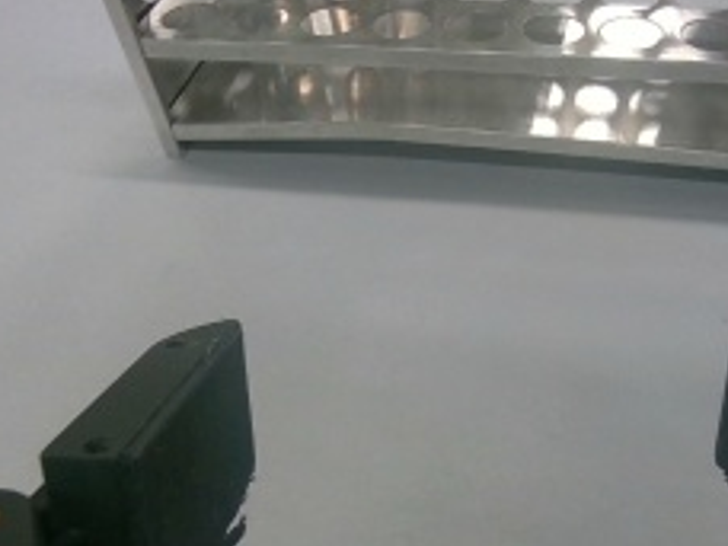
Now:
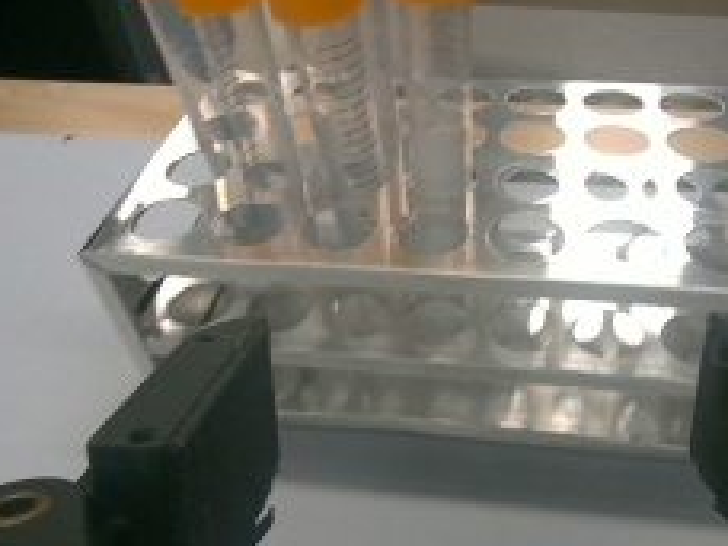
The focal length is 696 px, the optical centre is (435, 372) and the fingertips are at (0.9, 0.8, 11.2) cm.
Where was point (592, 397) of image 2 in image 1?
[618, 92]
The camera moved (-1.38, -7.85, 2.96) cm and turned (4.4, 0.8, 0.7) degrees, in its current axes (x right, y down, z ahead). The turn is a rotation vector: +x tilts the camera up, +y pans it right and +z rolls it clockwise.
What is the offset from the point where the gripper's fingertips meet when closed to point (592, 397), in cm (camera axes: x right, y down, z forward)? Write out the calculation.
Match in image 1: (618, 92)
Lens distortion: small
With the camera's turn undone = (618, 92) rotated by (-4.4, -0.8, -0.7) degrees = (600, 151)
Parallax in y = 151 - 397 = -246 px
Pixels from centre = 151 - 372 = -221 px
Depth = (focal length · move down - pixels from centre · move ahead) / parallax = (696 · (-7.85) - (-221) · 2.96) / (-246) = (-5463.6 - (-654.16)) / (-246) = -4809.44 / (-246) = 19.6 cm
Right of the camera = (x - centre x) · depth / focal length = (592 - 435) · 19.6 / 696 = 4.4 cm
Down from the camera = (y - centre y) · depth / focal length = (397 - 372) · 19.6 / 696 = 0.7 cm
From the fingertips = (right, down, depth) - fingertips = (4.4, 0.7, 19.6) - (0.9, 0.8, 11.2) = (3.5, -0.1, 8.4) cm
Between the fingers? no
